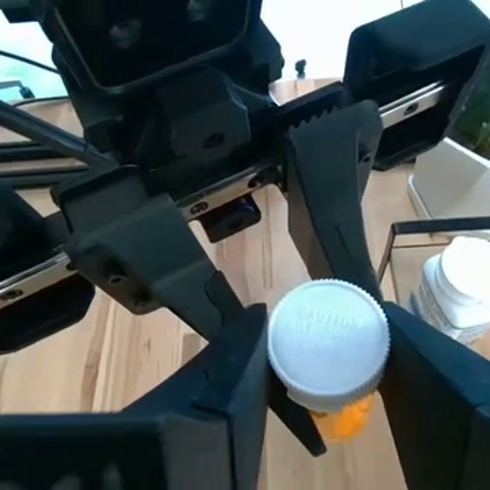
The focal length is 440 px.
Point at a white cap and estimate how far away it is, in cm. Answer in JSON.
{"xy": [331, 339], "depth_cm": 9.3}
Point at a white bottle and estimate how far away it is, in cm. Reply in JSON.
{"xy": [466, 278], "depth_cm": 24.7}
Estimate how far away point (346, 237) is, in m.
0.13
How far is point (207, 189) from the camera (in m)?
0.14
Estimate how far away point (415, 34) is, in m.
0.14
